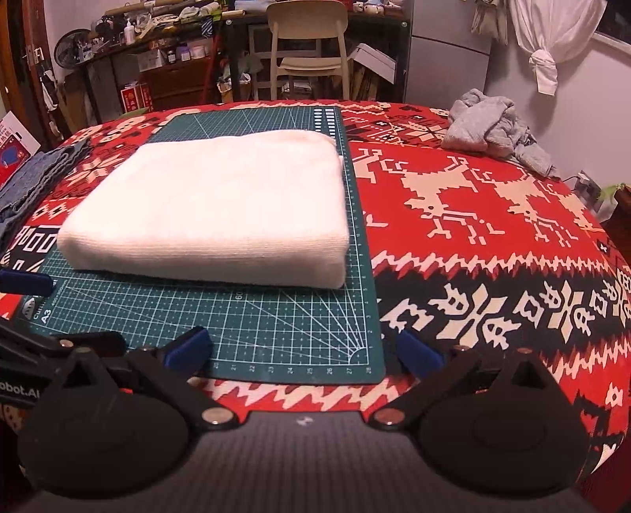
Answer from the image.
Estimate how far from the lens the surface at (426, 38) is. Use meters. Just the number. 1.117
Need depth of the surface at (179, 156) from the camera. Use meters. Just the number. 0.228
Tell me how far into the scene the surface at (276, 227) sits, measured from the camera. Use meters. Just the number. 0.161
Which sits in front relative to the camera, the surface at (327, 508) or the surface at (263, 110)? surface at (327, 508)
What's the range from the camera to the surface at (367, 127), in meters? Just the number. 0.388
